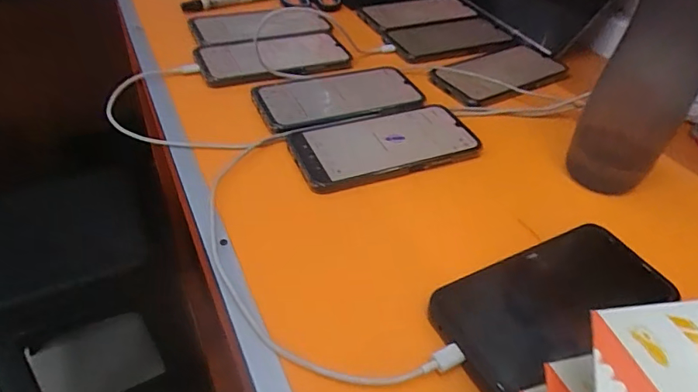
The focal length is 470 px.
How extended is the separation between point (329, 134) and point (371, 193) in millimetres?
69

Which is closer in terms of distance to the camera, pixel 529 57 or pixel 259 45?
pixel 259 45

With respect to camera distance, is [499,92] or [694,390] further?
[499,92]

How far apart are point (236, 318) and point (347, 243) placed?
15.5 centimetres

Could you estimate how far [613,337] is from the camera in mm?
169

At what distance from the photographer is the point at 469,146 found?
431mm

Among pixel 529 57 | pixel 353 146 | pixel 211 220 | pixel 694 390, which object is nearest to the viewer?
pixel 694 390

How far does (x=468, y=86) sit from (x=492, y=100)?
0.097 ft

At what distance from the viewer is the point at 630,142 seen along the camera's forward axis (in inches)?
14.81

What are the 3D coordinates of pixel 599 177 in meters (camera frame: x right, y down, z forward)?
(0.212, -0.015, 0.401)

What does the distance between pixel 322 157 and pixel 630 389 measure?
0.292 meters

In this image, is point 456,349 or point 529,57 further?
point 529,57

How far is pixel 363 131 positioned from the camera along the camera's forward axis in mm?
430

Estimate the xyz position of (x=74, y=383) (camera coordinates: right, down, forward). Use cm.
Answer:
(-51.1, 35.0, 88.1)

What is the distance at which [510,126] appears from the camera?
49.2cm

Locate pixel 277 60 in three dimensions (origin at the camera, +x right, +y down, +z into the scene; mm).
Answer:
(-78, -148, 516)

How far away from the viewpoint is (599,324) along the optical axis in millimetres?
173

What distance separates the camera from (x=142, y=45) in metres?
0.526

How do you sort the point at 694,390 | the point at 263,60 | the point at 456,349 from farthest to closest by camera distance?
1. the point at 263,60
2. the point at 456,349
3. the point at 694,390

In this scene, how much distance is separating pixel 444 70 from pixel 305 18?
0.177m

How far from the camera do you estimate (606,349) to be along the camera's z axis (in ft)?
0.545

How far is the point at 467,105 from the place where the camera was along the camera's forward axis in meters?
0.501

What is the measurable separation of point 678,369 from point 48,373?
0.974 meters
